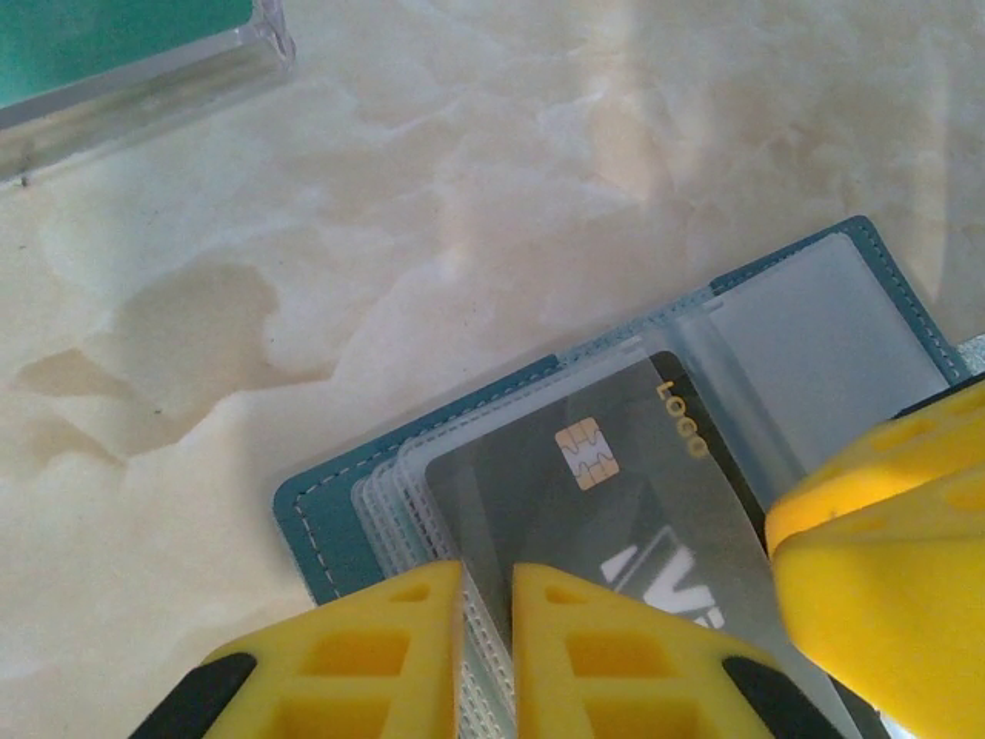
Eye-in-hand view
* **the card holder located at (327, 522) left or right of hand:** left
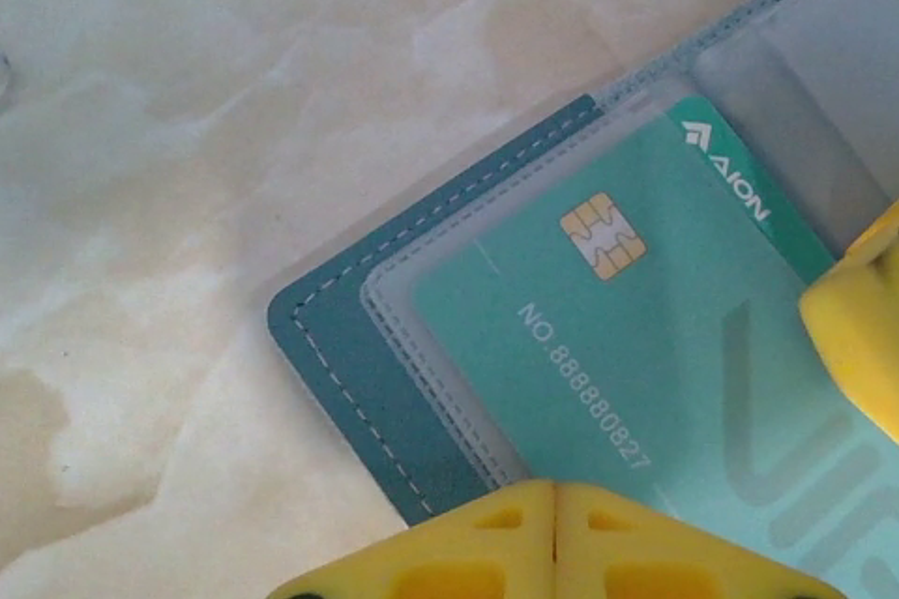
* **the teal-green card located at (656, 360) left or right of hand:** right
